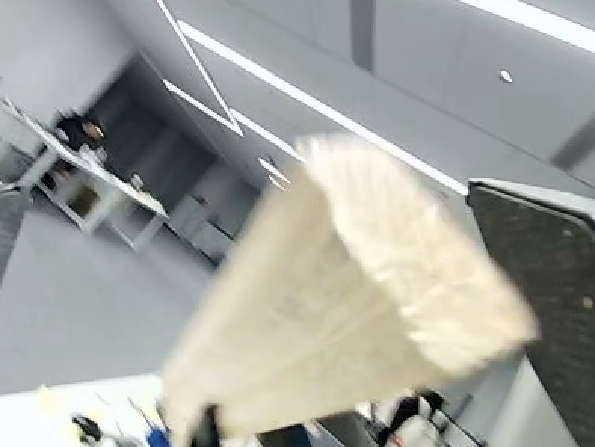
Q: Please determine how far apart the point at (541, 373) and the point at (138, 443) are.
Options: 34 in | 20 in
A: 34 in
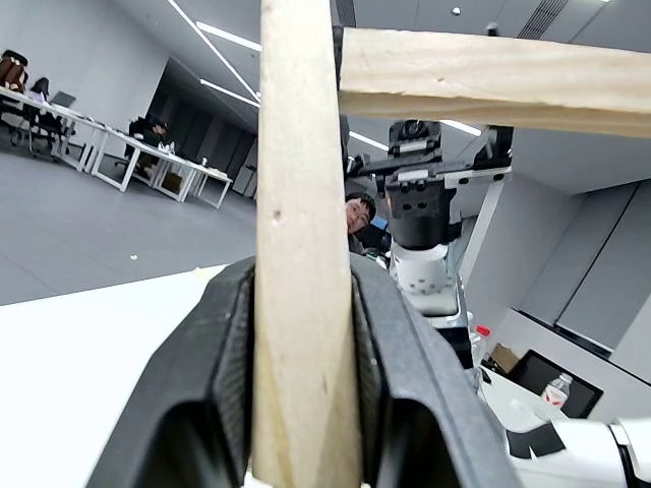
Q: Please determine how far apart the point at (629, 55) and the point at (274, 384) are.
Options: 7 in | 2 in | 4 in
A: 7 in
